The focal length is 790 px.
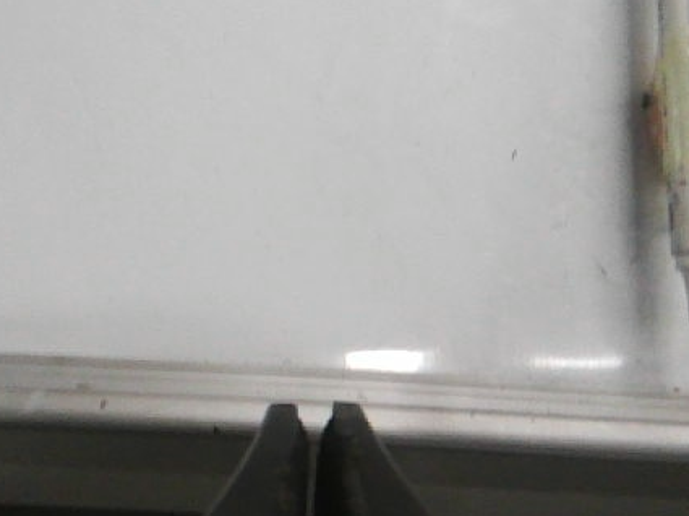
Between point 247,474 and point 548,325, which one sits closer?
point 247,474

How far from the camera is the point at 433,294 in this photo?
9.93 inches

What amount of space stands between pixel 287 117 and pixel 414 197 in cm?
4.8

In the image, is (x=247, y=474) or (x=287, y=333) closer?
(x=247, y=474)

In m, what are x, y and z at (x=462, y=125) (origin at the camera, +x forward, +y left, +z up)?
(0.260, -0.039, 0.043)

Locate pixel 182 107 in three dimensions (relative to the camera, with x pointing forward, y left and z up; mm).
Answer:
(255, 53, 49)

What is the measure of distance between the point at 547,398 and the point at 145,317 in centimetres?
12.6

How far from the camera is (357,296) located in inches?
9.87

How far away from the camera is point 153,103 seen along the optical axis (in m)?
0.254

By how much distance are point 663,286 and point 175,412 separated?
156 millimetres

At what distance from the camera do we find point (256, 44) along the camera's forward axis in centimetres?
25.9

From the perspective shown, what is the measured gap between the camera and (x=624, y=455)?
0.243 meters

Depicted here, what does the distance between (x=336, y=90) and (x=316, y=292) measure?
0.067 m

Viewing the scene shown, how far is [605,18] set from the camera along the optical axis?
0.265m

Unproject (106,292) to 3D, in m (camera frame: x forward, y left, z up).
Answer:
(0.246, 0.074, -0.011)

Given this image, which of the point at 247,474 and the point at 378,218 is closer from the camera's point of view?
the point at 247,474

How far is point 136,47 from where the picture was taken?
25.6 centimetres

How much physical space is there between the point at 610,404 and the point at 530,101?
0.099 metres

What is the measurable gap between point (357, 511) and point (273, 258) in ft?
0.564

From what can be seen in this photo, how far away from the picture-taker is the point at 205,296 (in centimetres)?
24.8

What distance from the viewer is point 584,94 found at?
0.263 meters
